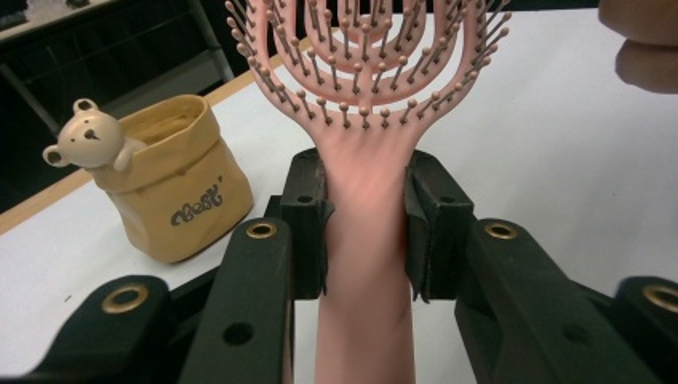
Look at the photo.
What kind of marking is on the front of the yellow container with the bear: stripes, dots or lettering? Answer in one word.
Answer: Lettering
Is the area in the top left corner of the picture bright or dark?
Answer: Mostly dark
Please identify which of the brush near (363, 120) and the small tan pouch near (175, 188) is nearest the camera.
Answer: the brush
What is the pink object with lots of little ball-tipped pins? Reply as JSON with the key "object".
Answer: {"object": "hairbrush"}
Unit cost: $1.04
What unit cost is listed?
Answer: $1.04
